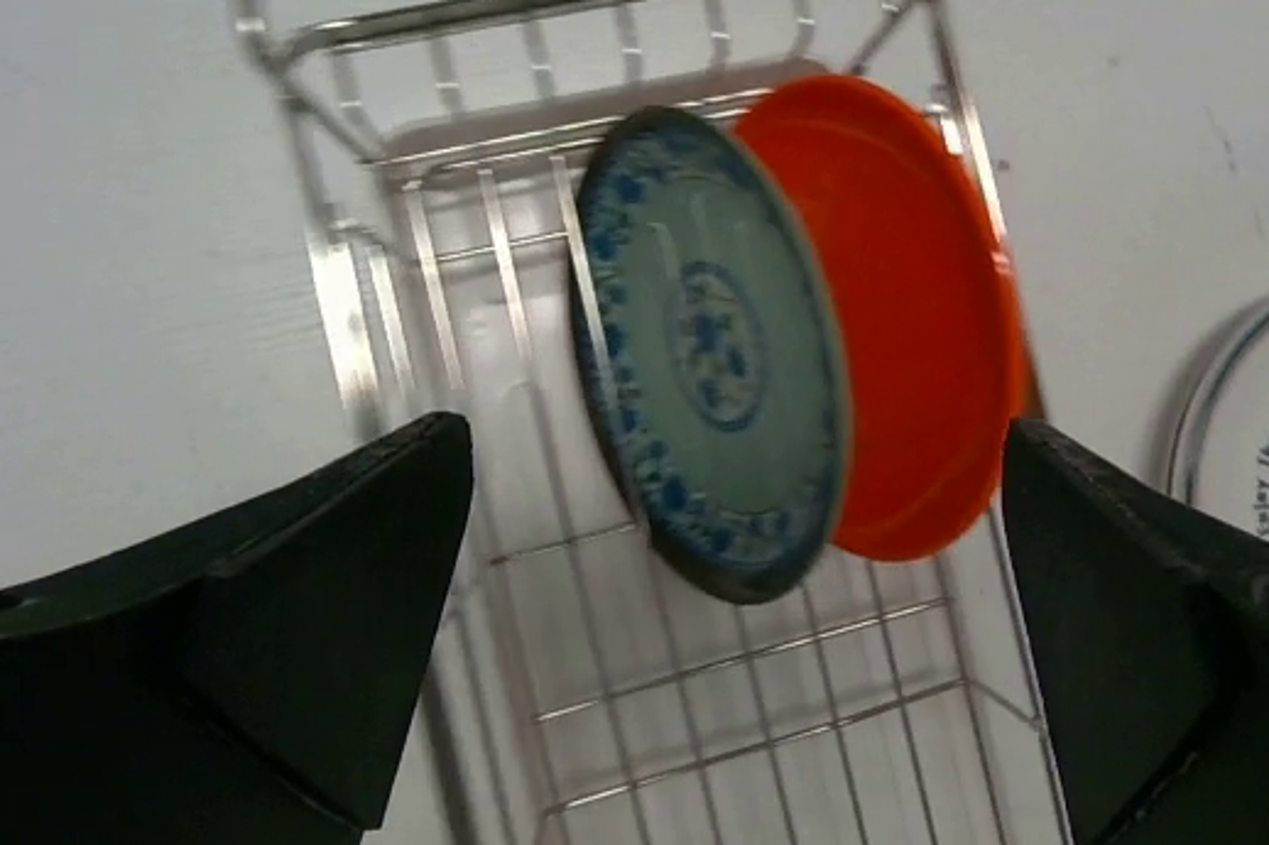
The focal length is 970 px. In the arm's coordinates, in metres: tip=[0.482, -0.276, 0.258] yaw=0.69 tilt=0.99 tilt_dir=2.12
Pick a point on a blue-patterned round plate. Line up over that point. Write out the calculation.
Blue-patterned round plate: pixel (726, 429)
Going straight down, the gripper lands at: (640, 426)
Error right in the picture ~ 0.024 m
Error up in the picture ~ -0.001 m
Picture right, in the arm's axes = (cos(yaw), sin(yaw)) = (cos(0.69), sin(0.69)) = (0.771, 0.637)
Picture up, in the arm's axes = (-sin(yaw), cos(yaw)) = (-0.637, 0.771)
Move = error right * picture right + error up * picture up = 0.024 * (0.771, 0.637) + (-0.001) * (-0.637, 0.771) = (0.019, 0.015) m
Target = tip + move = (0.482, -0.276) + (0.019, 0.015) = (0.501, -0.261) m
Distance to move = sqrt(0.019**2 + 0.015**2) = 0.024 m
Lined up to begin with (within 0.02 m)? 0.024 >= 0.02, so no
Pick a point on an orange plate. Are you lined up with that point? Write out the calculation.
Orange plate: pixel (912, 253)
Going straight down, the gripper lands at: (640, 426)
Error right in the picture ~ 0.067 m
Error up in the picture ~ 0.048 m
Picture right, in the arm's axes = (cos(yaw), sin(yaw)) = (cos(0.69), sin(0.69)) = (0.771, 0.637)
Picture up, in the arm's axes = (-sin(yaw), cos(yaw)) = (-0.637, 0.771)
Move = error right * picture right + error up * picture up = 0.067 * (0.771, 0.637) + 0.048 * (-0.637, 0.771) = (0.021, 0.080) m
Target = tip + move = (0.482, -0.276) + (0.021, 0.080) = (0.503, -0.196) m
Distance to move = sqrt(0.021**2 + 0.080**2) = 0.083 m
Lined up (within 0.02 m)? 0.083 >= 0.02, so no
